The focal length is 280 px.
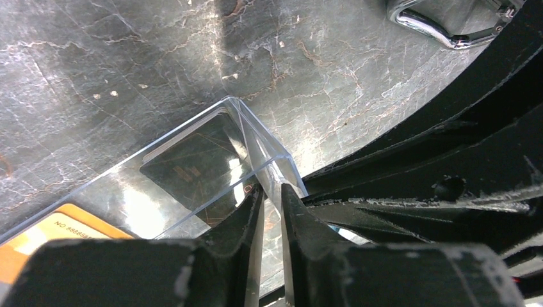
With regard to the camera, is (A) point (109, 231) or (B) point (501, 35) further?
(A) point (109, 231)

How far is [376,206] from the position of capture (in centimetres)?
11.3

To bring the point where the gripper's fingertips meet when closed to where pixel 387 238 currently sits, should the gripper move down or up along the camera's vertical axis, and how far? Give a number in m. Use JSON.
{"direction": "down", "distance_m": 0.022}

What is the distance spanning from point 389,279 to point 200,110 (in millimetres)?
143

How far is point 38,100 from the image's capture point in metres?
0.118

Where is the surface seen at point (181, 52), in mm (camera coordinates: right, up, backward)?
(-46, 50, -134)

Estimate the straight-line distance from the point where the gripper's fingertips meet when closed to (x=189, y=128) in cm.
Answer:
5.9

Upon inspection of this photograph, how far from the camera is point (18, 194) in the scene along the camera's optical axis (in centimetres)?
13.7

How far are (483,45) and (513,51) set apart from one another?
213 millimetres

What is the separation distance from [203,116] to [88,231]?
3.90 inches

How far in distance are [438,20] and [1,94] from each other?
0.258 meters

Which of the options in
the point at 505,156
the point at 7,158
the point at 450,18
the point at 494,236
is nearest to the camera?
the point at 505,156

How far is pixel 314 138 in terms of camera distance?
215mm

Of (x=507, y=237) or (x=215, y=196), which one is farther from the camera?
(x=215, y=196)

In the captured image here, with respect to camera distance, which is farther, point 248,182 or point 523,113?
point 248,182

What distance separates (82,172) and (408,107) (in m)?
0.249

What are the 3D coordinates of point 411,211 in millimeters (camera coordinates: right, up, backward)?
(55, -23, -113)

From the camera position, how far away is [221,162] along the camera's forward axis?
7.21 inches

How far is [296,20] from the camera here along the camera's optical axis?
0.496ft

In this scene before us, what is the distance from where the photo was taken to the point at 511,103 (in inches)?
3.20

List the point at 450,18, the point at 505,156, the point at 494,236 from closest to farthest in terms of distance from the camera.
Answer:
the point at 505,156 < the point at 494,236 < the point at 450,18

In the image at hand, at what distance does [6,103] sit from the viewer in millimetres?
114

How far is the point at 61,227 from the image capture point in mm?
155

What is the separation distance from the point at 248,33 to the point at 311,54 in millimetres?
44

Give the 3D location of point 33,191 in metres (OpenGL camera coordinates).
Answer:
(-0.124, -0.019, -0.140)

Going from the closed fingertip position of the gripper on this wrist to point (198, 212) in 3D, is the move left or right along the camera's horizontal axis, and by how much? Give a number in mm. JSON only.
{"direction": "left", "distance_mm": 55}

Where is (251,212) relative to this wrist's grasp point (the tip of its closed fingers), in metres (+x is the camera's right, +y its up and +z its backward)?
(-0.007, -0.003, 0.049)
